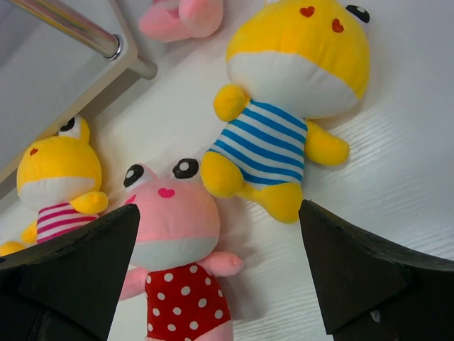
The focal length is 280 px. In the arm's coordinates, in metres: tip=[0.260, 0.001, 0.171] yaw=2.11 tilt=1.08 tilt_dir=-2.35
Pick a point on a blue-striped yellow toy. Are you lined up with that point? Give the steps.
Blue-striped yellow toy: pixel (296, 60)
Spot straight below the gripper: (267, 210)
Offset right in the picture: about 0.033 m
Offset up in the picture: about 0.108 m
Picture right, in the arm's axes = (cos(yaw), sin(yaw)) = (cos(2.11), sin(2.11)) = (-0.513, 0.858)
Picture up, in the arm's axes = (-sin(yaw), cos(yaw)) = (-0.858, -0.513)
Move = offset right * picture right + offset up * picture up = 0.033 * (-0.513, 0.858) + 0.108 * (-0.858, -0.513) = (-0.110, -0.027) m
Target = tip + move = (0.260, 0.001) + (-0.110, -0.027) = (0.150, -0.026) m
Distance to move = sqrt((-0.110)^2 + (-0.027)^2) = 0.113 m
Lined up (within 0.02 m)? 0.113 >= 0.02, so no
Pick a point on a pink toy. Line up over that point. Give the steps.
Pink toy: pixel (171, 20)
Spot straight below the gripper: (267, 210)
Offset right in the picture: about -0.098 m
Offset up in the picture: about 0.197 m
Picture right, in the arm's axes = (cos(yaw), sin(yaw)) = (cos(2.11), sin(2.11)) = (-0.513, 0.858)
Picture up, in the arm's axes = (-sin(yaw), cos(yaw)) = (-0.858, -0.513)
Move = offset right * picture right + offset up * picture up = -0.098 * (-0.513, 0.858) + 0.197 * (-0.858, -0.513) = (-0.119, -0.185) m
Target = tip + move = (0.260, 0.001) + (-0.119, -0.185) = (0.141, -0.184) m
Distance to move = sqrt((-0.119)^2 + (-0.185)^2) = 0.220 m
Lined up already (within 0.02 m)? 0.220 >= 0.02, so no
